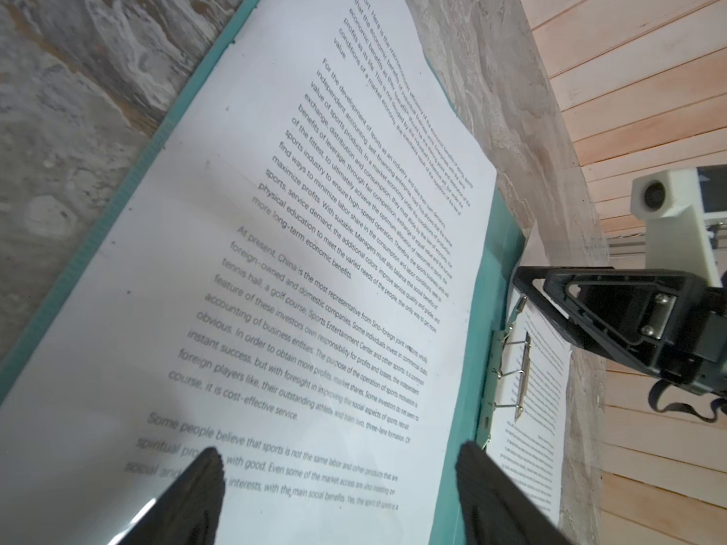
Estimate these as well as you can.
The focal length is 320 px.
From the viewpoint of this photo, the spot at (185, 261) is 0.10m away.
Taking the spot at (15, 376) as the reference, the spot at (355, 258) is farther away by 0.09m.
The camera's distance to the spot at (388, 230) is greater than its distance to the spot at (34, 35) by 0.10m.
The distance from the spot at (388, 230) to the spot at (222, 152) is 0.09m.
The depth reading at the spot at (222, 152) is 0.11m.
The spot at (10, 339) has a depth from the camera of 0.07m.
